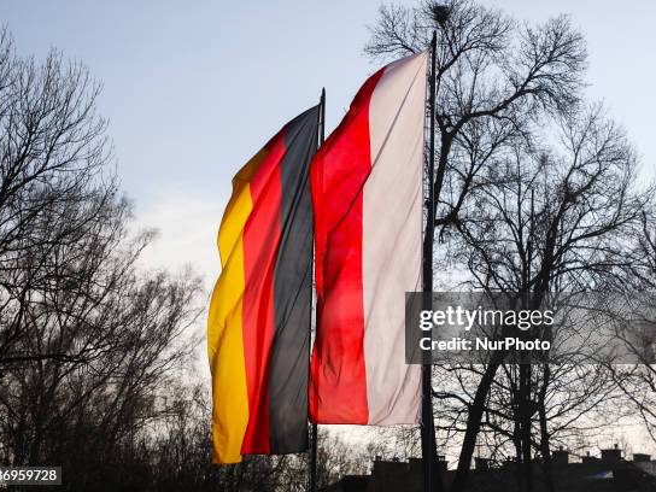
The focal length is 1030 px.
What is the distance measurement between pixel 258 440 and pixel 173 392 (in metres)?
24.9

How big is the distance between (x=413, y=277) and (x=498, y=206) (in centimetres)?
1294

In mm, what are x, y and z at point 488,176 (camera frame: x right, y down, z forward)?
(3555, -1531, 22651)

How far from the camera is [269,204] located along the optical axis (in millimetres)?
13782

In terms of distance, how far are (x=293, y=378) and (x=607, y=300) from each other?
37.6 ft

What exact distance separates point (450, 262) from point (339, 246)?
1182 cm

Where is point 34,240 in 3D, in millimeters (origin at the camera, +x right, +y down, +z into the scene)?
(-5095, -94, 17883)

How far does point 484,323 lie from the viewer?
24.0 m

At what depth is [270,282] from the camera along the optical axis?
13438mm

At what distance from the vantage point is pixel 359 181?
11.4 m

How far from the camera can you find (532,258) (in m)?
24.2

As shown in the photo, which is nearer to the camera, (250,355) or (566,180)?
(250,355)

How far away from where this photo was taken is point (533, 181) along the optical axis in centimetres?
2400

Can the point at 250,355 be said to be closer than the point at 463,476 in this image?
Yes

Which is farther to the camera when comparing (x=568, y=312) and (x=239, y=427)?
(x=568, y=312)

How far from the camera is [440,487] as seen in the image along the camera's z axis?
933 inches

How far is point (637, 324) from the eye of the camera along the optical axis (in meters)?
28.1

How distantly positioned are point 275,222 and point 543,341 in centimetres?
1233

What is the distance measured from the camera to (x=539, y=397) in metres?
24.5

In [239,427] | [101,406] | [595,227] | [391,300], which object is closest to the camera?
[391,300]

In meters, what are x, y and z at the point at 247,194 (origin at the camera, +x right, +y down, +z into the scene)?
(-1.10, -0.70, 14.10)

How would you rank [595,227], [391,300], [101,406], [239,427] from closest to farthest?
1. [391,300]
2. [239,427]
3. [595,227]
4. [101,406]

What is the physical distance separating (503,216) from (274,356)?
39.0ft
